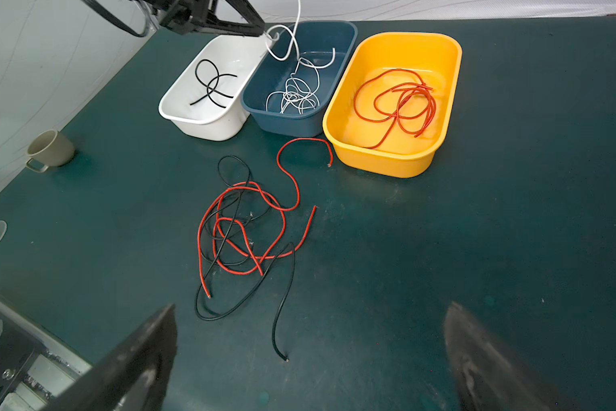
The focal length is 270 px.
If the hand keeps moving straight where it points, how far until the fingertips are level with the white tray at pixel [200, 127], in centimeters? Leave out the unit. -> 39.2
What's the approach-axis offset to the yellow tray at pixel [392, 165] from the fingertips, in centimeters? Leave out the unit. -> 25.4
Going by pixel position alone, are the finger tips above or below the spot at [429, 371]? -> above
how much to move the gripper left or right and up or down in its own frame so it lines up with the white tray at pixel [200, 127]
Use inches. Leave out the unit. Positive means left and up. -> (7.4, -2.8)
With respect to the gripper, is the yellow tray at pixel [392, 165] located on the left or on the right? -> right
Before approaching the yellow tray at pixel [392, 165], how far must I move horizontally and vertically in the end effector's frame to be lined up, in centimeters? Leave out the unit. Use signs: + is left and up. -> (-11.1, -7.3)
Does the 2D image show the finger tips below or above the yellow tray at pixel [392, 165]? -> below
